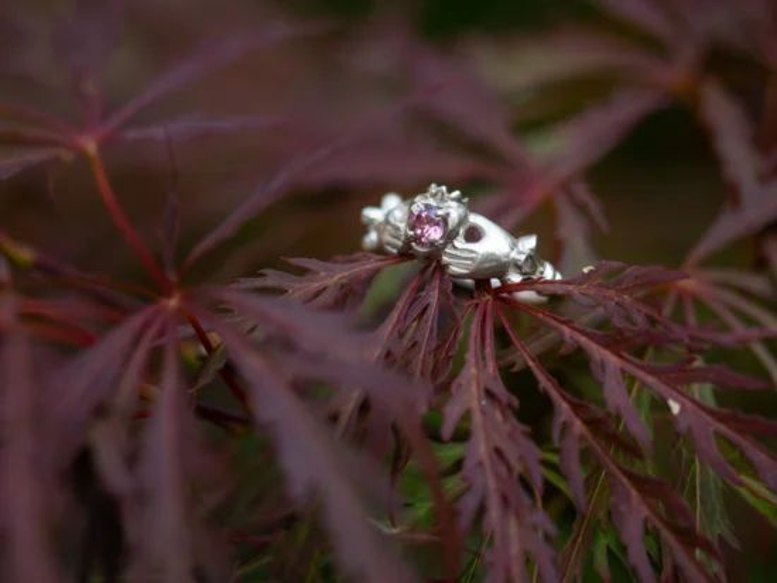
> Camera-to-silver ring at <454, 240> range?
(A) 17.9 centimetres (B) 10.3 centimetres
(B)
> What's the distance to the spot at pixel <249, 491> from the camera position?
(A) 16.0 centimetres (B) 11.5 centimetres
(B)
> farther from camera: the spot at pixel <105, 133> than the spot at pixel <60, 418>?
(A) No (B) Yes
(B)
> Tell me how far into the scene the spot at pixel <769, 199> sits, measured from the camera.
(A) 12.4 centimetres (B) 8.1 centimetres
(A)
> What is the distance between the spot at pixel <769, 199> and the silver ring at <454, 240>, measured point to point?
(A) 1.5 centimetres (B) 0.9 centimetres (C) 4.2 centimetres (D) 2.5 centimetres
(C)
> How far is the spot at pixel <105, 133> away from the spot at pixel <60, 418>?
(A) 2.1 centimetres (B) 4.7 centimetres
(B)
